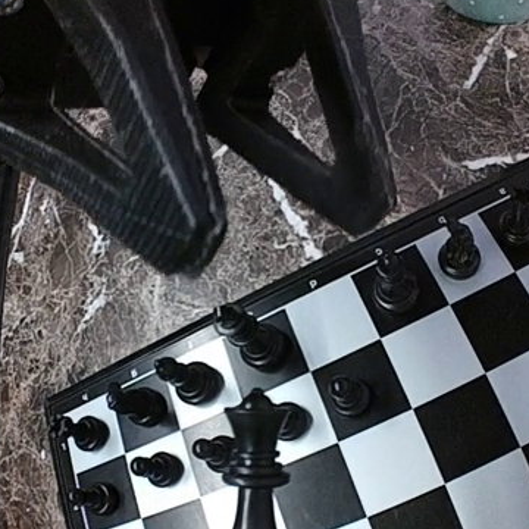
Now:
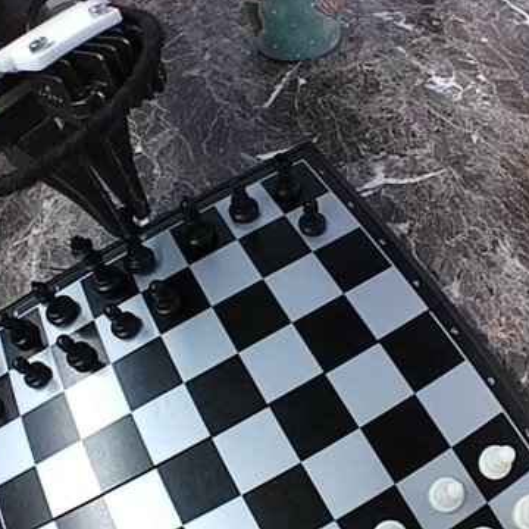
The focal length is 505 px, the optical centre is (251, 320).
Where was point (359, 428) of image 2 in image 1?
out of view
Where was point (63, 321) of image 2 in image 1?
[201, 400]
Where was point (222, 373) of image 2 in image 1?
[421, 512]
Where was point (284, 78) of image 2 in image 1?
[486, 47]
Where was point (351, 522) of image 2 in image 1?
out of view
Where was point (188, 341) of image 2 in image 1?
[377, 457]
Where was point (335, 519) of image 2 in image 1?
out of view
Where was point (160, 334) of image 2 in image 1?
[338, 440]
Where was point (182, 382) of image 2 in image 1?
[365, 516]
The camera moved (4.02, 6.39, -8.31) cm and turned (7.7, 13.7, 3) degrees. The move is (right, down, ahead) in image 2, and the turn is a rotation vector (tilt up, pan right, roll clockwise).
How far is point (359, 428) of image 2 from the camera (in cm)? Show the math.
Match in image 1: out of view, so can't triangulate
Estimated depth ≈ 22.8 cm
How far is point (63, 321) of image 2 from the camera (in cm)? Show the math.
Match in image 1: (201, 400)
Lens distortion: too large to triangulate
Estimated depth ≈ 27.9 cm
